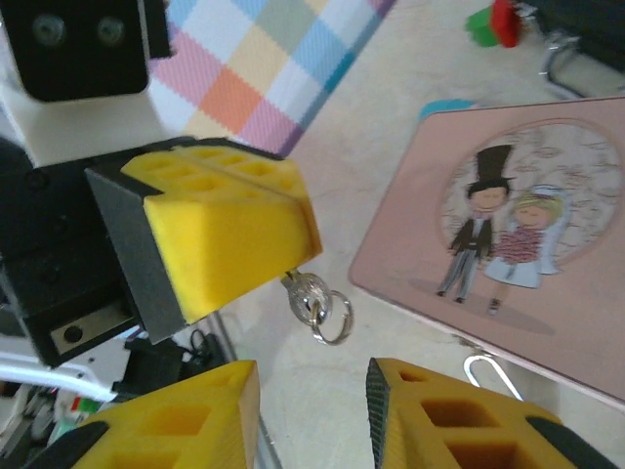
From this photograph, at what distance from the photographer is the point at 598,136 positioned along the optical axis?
237 mm

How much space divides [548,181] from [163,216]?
0.25m

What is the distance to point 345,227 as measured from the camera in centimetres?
50.5

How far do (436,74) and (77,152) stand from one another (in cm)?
48.6

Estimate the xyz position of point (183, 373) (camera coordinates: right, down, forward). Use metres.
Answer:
(-0.166, 0.184, 0.509)

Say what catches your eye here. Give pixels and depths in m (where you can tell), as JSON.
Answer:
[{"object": "tin", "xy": [508, 225], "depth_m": 0.255}, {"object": "key", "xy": [311, 291]}]

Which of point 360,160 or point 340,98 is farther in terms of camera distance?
point 340,98

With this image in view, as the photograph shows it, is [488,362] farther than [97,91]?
Yes

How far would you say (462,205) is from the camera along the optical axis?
288 millimetres

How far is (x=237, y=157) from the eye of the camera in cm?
12.3

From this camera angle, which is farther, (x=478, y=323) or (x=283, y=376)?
(x=283, y=376)

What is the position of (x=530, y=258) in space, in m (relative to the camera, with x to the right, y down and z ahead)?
(0.138, 0.014, 0.236)

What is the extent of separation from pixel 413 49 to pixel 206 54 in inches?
13.30

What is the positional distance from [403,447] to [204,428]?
3.2 centimetres

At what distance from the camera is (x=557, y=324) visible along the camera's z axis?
210 millimetres

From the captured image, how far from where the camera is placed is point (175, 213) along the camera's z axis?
3.51 inches

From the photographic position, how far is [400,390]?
2.84 inches

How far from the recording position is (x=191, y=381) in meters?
0.08
